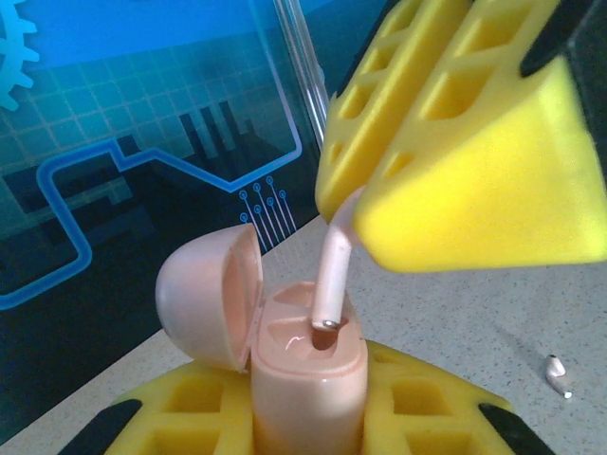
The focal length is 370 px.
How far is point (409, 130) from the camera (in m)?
0.063
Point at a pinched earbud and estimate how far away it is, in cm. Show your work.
Pixel: (332, 270)
Opposite edges: (322, 329), (349, 196)
Size in the image = √((349 − 322)² + (329 − 196)²) = 136 px
True size ≈ 2.5 cm
Distance = focal length × true size ÷ size in the image = 370 × 2.5 ÷ 136 = 6.8 cm
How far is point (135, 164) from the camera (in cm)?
56.6
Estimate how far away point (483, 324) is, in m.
0.366
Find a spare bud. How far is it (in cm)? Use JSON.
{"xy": [558, 374], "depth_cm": 28.2}
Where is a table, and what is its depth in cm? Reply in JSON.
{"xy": [474, 313], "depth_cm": 38.4}
